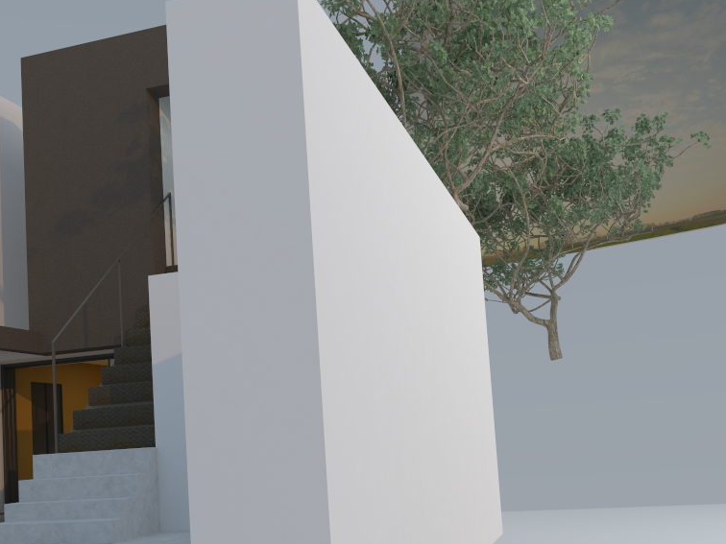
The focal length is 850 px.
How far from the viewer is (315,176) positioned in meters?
2.87

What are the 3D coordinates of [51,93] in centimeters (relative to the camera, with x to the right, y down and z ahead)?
(-386, -220, 1073)

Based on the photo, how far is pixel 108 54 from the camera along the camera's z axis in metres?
10.6

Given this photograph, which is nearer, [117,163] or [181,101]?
[181,101]

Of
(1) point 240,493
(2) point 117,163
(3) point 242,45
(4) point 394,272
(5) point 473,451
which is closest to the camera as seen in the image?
(1) point 240,493

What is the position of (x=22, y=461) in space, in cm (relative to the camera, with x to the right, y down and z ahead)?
(-463, 257, 1121)

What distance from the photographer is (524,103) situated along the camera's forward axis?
969cm

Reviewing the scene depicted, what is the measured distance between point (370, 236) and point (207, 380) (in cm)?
103

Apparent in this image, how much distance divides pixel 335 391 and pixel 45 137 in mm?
8979

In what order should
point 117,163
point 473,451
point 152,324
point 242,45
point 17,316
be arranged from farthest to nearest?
point 17,316, point 117,163, point 152,324, point 473,451, point 242,45

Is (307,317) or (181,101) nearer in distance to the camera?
(307,317)

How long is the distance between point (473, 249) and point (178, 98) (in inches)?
151

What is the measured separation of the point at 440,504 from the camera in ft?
14.0

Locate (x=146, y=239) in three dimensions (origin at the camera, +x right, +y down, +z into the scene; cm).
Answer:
(-255, -38, 1002)

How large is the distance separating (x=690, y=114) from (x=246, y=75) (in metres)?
18.0

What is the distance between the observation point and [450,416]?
15.8ft

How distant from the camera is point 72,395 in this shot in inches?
493

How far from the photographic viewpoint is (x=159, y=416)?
724cm

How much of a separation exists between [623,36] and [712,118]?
295cm

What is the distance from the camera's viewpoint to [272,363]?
107 inches

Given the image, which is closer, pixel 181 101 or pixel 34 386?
pixel 181 101

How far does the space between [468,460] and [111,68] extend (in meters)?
7.42

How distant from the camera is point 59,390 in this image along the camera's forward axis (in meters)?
12.3
